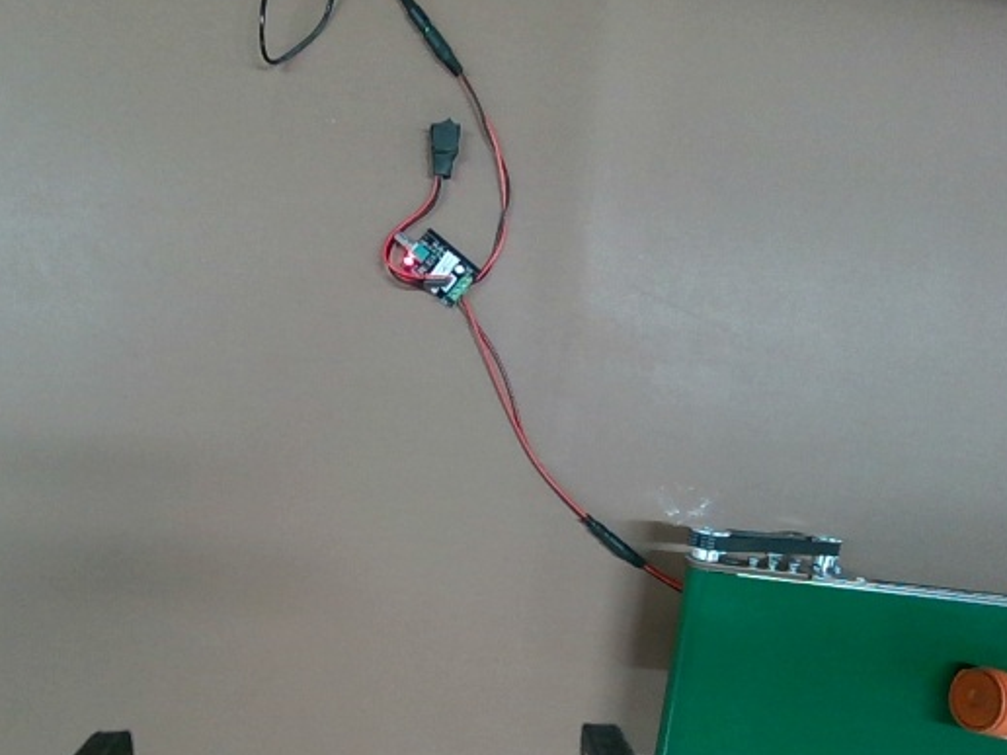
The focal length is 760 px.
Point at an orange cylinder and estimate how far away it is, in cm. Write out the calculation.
Position in the image: (986, 695)
Edge pixels: (988, 668), (988, 734)
Size in the image = 734 - 668 = 66 px
True size ≈ 4.2 cm
Depth = focal length · true size / size in the image = 760 · 4.2 / 66 = 48.4 cm
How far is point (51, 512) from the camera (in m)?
0.57
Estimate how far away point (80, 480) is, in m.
0.57
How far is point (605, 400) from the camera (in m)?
0.57
